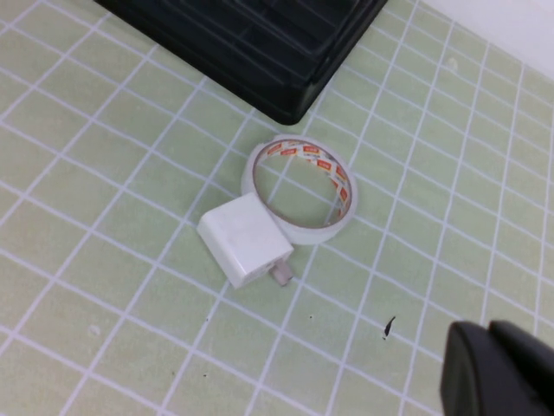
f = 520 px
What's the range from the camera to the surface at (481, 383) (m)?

I'd say 0.090 m.

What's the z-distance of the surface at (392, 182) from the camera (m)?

About 0.477 m.

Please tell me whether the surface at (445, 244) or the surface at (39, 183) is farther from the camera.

I'd go with the surface at (445, 244).

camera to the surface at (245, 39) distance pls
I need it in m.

Roughly 0.454 m.

